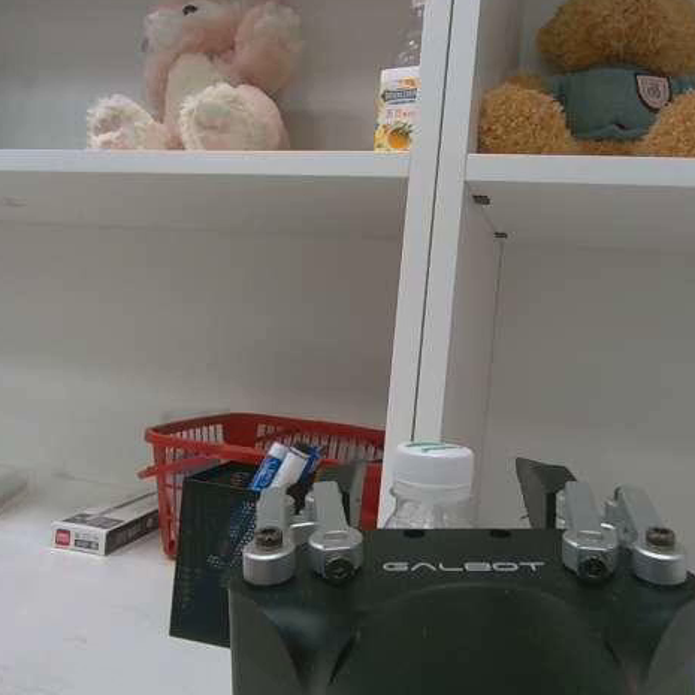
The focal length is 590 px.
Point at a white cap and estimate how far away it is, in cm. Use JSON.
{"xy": [432, 470], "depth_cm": 22.4}
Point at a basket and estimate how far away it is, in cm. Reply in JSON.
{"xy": [190, 447], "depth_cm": 49.4}
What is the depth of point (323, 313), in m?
0.663
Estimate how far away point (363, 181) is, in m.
0.415
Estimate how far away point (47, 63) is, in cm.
76.6
